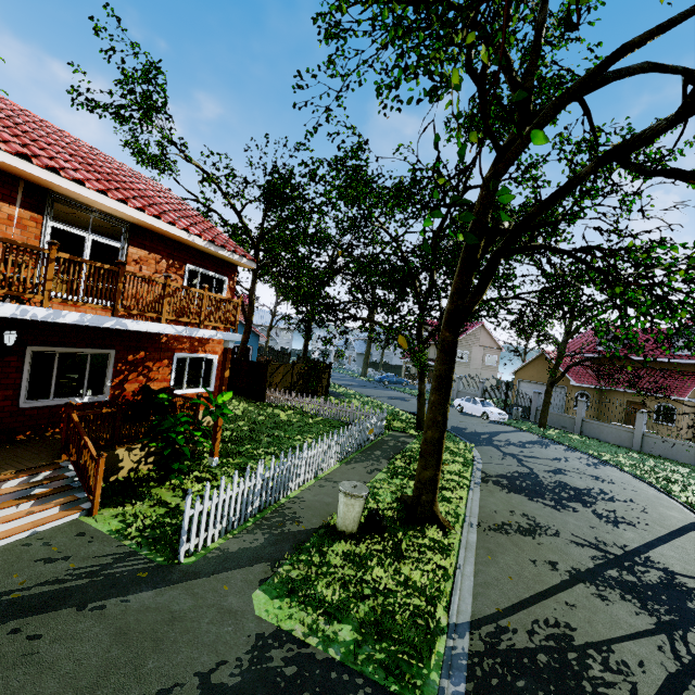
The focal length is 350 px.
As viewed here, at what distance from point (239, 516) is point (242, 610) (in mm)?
2287

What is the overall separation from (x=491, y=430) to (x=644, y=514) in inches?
438

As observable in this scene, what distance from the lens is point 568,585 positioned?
6.73 m

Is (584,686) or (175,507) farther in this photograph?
(175,507)

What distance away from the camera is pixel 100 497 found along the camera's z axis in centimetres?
726

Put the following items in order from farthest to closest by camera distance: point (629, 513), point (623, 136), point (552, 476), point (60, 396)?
1. point (552, 476)
2. point (60, 396)
3. point (629, 513)
4. point (623, 136)

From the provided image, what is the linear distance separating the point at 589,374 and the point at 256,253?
101 feet

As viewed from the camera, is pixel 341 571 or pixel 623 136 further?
pixel 623 136

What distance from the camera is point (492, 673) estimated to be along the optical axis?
4590mm

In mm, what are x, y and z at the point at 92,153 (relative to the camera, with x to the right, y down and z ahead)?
(-8467, -6445, 11555)

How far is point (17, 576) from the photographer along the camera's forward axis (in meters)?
4.87

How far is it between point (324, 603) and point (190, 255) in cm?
1071

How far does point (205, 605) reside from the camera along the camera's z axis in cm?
493

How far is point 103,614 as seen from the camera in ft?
15.0

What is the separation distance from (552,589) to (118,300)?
32.6ft

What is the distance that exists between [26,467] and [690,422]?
124 ft

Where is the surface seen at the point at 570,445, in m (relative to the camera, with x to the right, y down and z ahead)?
(13.08, 5.76, 20.38)

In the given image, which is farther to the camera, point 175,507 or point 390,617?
point 175,507

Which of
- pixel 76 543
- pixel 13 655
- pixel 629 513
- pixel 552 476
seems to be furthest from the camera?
pixel 552 476

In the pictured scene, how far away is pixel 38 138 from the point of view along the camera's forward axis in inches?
336

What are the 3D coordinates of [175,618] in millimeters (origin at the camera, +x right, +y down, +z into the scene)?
(-2300, 3621, 4645)

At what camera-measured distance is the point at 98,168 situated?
32.6 ft

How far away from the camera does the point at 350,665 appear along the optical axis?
438 cm
